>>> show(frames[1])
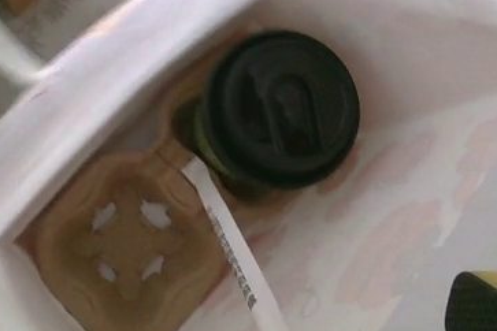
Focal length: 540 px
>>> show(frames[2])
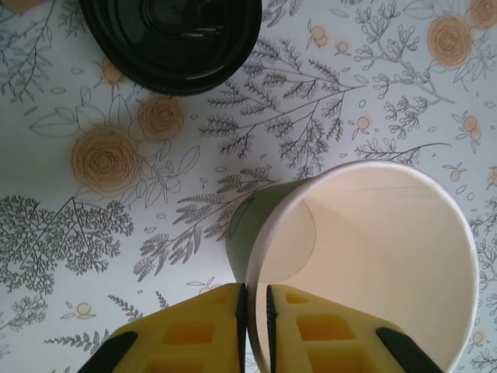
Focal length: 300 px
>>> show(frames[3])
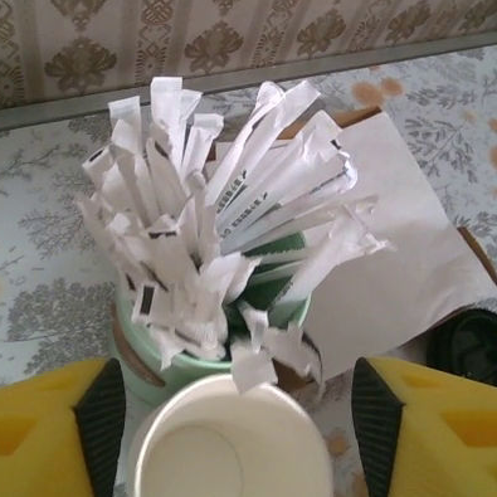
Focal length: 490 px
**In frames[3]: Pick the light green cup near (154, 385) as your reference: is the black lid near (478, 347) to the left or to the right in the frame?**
right

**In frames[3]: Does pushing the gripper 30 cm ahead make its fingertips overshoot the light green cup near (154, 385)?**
yes

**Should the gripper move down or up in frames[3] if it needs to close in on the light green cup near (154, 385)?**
down

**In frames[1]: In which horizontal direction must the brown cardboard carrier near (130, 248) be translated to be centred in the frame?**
right

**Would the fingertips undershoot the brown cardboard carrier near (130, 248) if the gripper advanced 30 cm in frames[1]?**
no

